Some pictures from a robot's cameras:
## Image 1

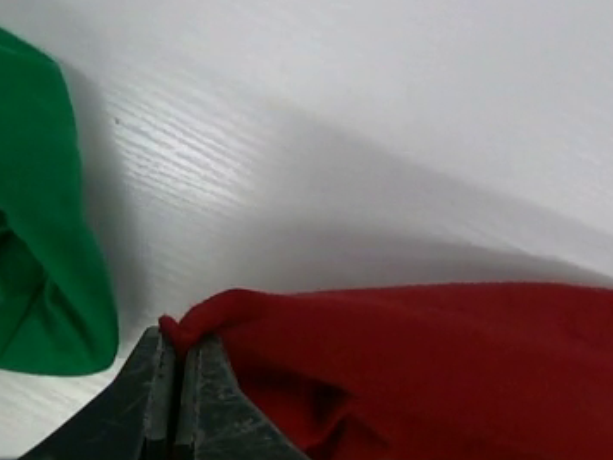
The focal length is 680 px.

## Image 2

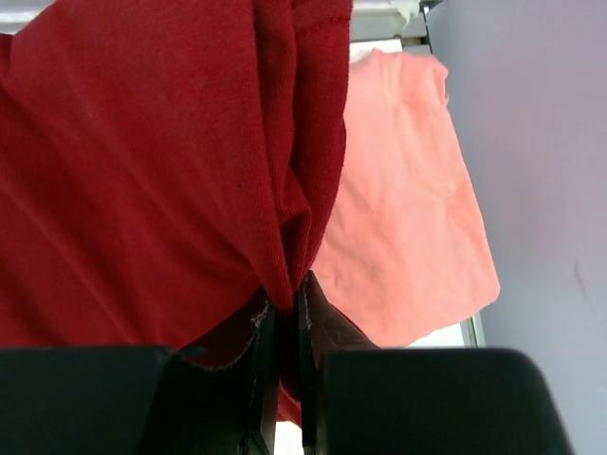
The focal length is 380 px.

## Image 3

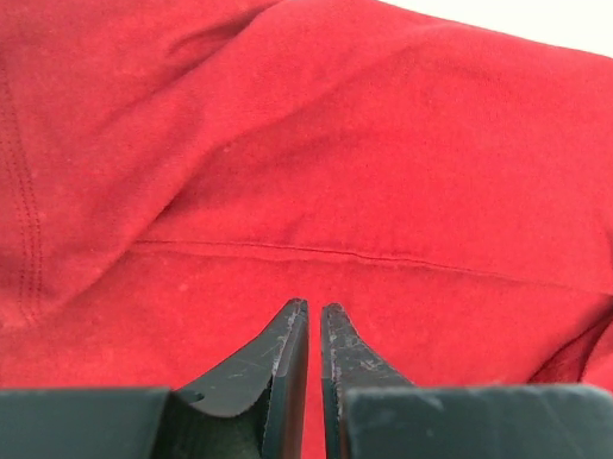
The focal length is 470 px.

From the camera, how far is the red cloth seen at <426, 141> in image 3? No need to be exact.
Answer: roughly 0.24 m
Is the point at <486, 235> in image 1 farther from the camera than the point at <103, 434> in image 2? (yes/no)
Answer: yes
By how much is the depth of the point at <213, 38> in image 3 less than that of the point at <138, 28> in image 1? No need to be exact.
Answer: 0.04 m
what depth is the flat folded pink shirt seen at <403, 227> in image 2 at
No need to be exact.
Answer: roughly 0.28 m
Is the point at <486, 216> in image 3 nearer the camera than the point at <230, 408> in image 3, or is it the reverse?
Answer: the point at <230, 408> in image 3
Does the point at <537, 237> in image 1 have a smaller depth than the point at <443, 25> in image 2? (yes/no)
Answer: yes
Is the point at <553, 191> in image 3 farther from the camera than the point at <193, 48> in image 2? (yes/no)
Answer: yes
